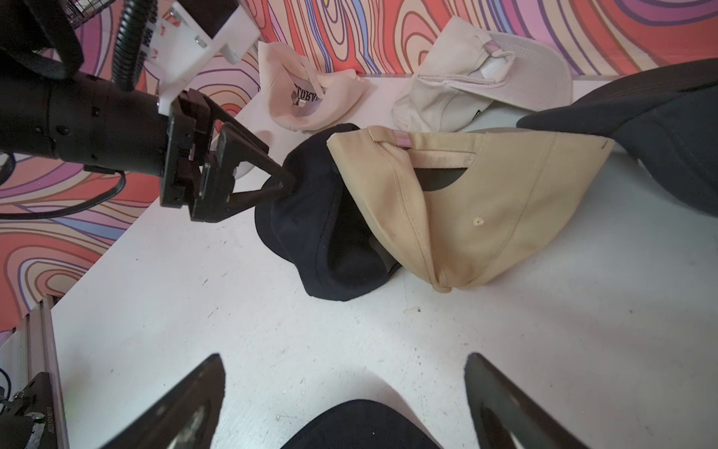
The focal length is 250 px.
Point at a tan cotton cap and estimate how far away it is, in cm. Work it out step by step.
Pixel: (462, 231)
Endpoints: (466, 286), (471, 133)
Apparent size = √((471 − 466)² + (286 − 133)²) = 153 px
Actual size ≈ 14.0 cm
Distance from the camera = focal length × actual size / apparent size = 250 × 14.0 / 153 = 22.9 cm
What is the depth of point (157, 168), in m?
0.187
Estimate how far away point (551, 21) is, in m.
0.329
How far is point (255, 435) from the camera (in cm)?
24.4
